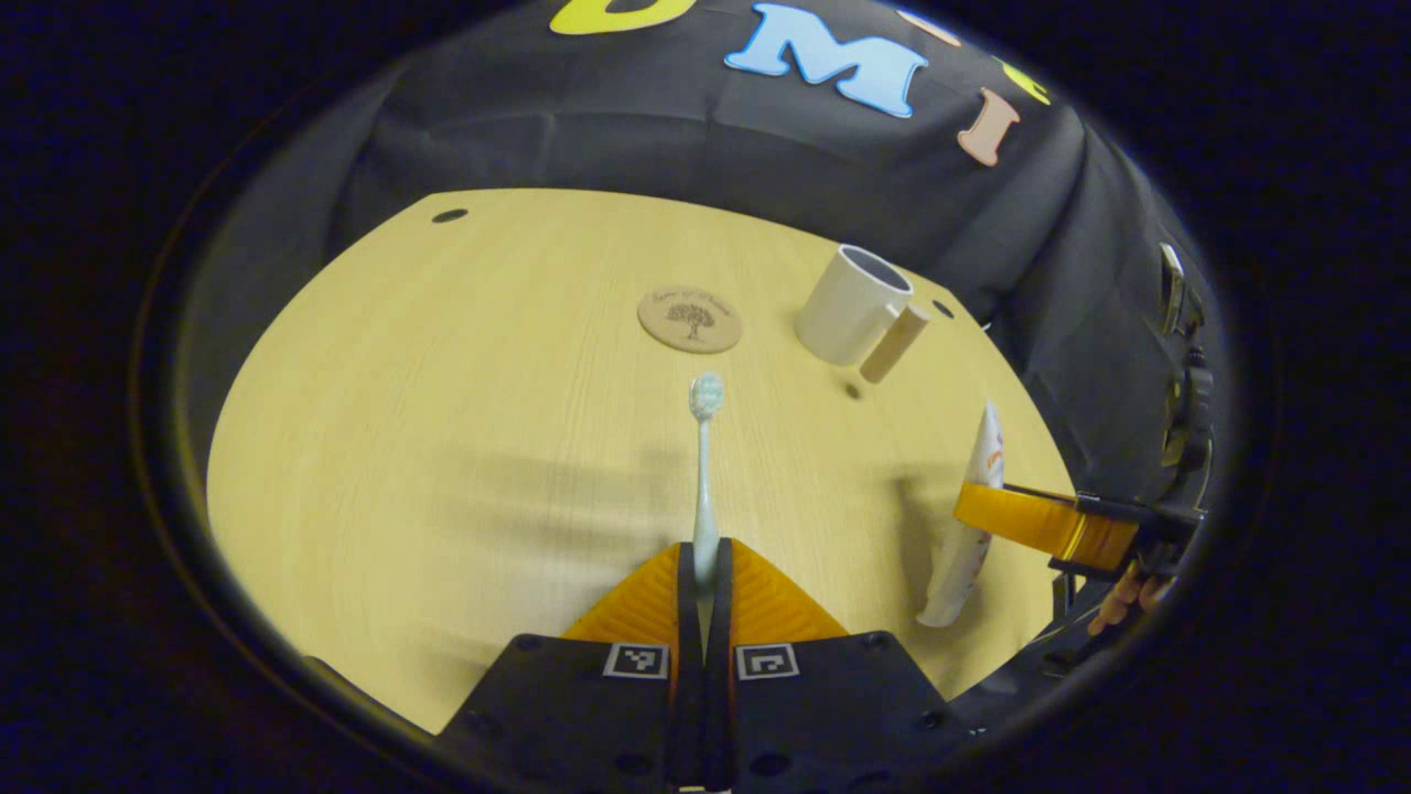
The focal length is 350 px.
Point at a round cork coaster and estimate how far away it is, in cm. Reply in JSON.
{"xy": [691, 320], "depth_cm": 29.4}
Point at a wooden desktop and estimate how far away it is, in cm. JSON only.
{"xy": [441, 441], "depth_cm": 16.3}
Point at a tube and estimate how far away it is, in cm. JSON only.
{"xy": [957, 569], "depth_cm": 14.4}
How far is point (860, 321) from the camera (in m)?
0.283
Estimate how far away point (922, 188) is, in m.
0.533
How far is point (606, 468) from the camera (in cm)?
18.8
